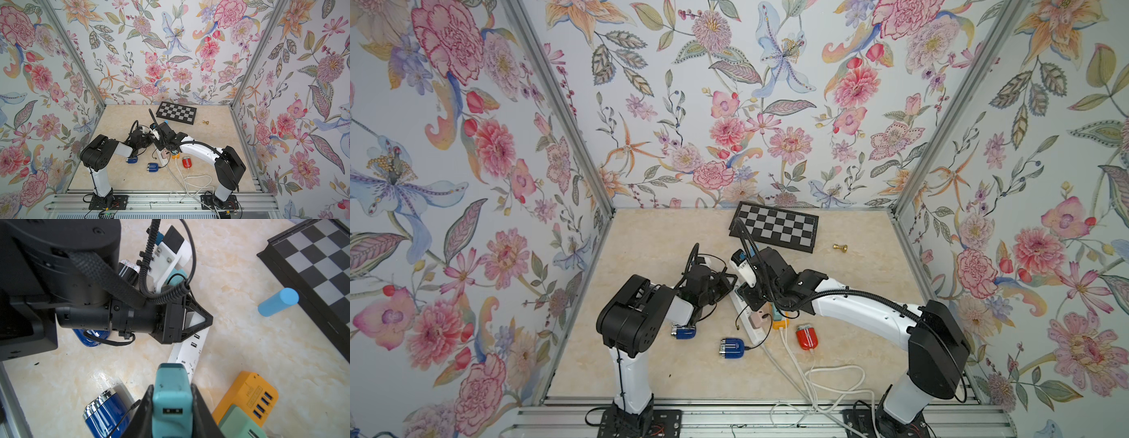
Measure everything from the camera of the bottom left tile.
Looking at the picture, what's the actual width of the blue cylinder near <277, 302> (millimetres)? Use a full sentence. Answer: The width of the blue cylinder near <277, 302> is 31 millimetres.
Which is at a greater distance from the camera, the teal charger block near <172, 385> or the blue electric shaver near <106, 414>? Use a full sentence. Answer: In terms of distance to the camera, between the teal charger block near <172, 385> and the blue electric shaver near <106, 414> the larger belongs to the blue electric shaver.
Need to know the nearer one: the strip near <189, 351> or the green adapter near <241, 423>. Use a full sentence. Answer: Between the strip near <189, 351> and the green adapter near <241, 423>, the one closer to the camera is the green adapter.
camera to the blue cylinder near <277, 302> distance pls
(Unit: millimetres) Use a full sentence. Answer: The depth of the blue cylinder near <277, 302> is 210 millimetres.
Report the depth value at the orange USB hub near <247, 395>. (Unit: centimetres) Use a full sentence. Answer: The distance from the camera to the orange USB hub near <247, 395> is 18.9 centimetres.
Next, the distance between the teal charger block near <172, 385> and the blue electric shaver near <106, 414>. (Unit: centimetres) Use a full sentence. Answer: The vector from the teal charger block near <172, 385> to the blue electric shaver near <106, 414> has a length of 17.5 centimetres.
